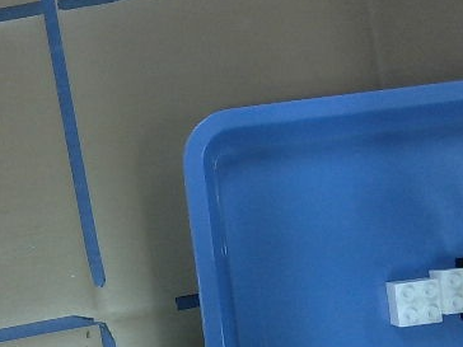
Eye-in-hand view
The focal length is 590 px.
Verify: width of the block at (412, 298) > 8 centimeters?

no

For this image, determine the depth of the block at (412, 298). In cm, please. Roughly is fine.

43 centimeters

